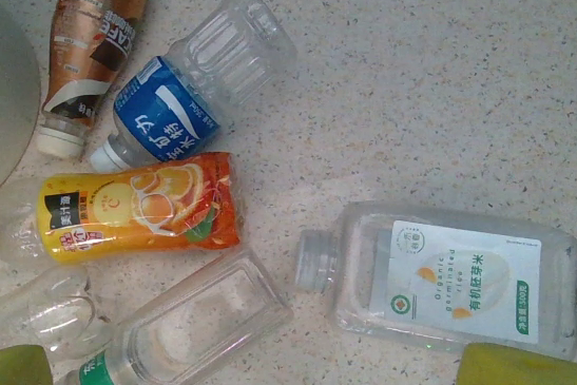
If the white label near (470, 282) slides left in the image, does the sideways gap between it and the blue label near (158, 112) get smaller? yes
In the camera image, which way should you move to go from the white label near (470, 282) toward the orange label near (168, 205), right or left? left
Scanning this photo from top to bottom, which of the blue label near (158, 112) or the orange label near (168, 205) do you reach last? the orange label
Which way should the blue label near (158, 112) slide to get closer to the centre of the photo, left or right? right
